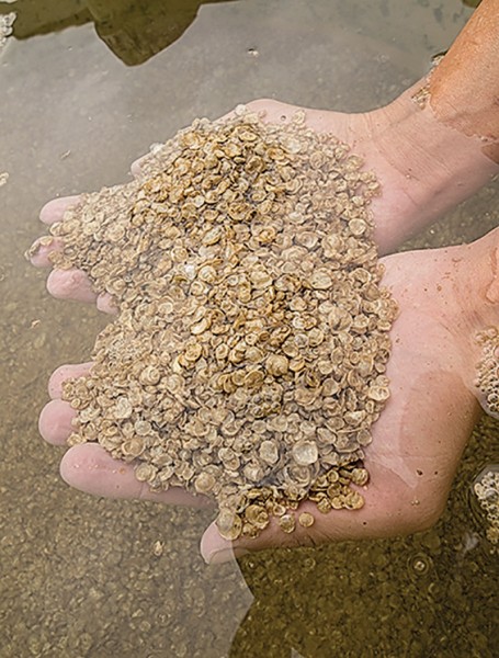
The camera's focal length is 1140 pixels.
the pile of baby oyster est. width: 180 mm
